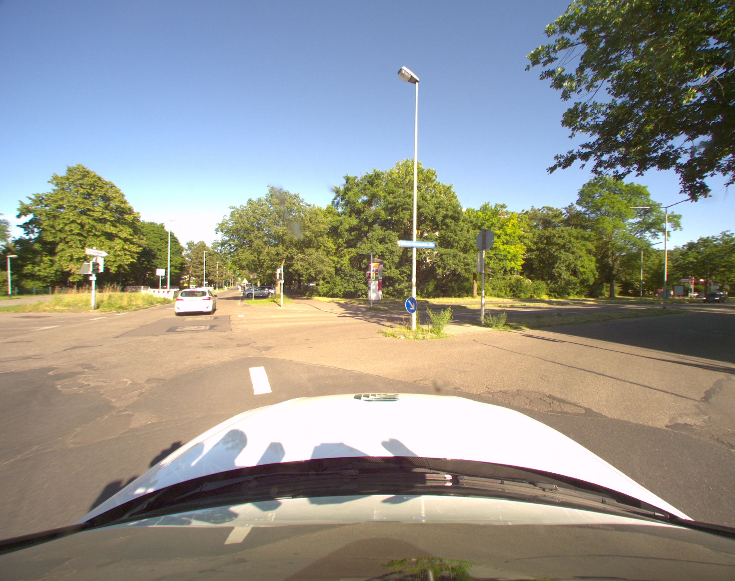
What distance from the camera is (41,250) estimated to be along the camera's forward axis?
3224 centimetres

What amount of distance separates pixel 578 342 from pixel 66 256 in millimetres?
53820

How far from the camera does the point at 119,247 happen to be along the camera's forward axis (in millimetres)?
40115

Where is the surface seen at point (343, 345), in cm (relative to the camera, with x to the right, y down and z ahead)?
(-77, 149, 733)

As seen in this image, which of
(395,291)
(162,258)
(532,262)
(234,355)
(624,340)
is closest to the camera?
(234,355)

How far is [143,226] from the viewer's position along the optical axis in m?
56.6

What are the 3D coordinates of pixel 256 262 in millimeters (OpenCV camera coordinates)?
(-11672, -2615, 27652)

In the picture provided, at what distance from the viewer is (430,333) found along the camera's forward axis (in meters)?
9.24

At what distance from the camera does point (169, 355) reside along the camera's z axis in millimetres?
5967

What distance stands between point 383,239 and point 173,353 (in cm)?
2776

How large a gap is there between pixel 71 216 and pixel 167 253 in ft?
64.1

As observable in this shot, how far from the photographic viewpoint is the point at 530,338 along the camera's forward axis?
29.7 ft

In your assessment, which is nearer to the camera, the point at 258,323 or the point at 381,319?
the point at 258,323

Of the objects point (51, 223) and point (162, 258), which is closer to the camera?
point (51, 223)

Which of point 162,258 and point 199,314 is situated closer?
point 199,314

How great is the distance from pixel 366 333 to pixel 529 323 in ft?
25.6

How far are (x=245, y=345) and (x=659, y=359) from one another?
33.9ft

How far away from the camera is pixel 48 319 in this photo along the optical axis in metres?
12.2

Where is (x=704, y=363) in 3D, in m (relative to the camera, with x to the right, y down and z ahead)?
(7.80, 1.73, 6.46)

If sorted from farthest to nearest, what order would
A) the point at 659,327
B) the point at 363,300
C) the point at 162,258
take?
the point at 162,258 → the point at 363,300 → the point at 659,327

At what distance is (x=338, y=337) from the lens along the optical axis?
330 inches

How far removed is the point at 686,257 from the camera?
57.8m

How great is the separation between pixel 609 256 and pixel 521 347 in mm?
60242
